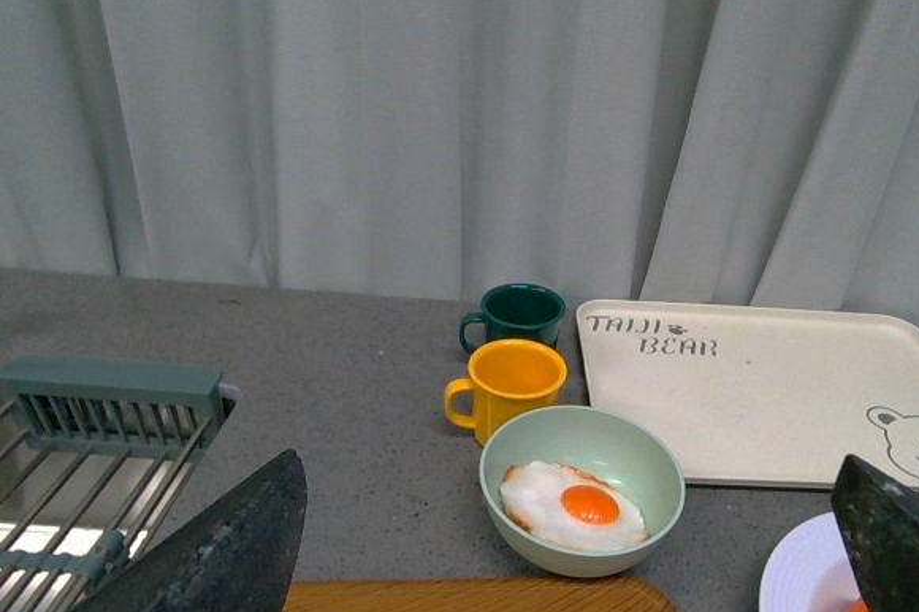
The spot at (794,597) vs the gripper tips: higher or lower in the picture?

Lower.

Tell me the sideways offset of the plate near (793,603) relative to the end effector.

Right: 15.9 centimetres.

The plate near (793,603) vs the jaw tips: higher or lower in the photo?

Lower.

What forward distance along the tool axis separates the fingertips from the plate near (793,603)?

About 16.9 centimetres.

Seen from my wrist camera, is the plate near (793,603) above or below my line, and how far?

Down: 24.4 centimetres.

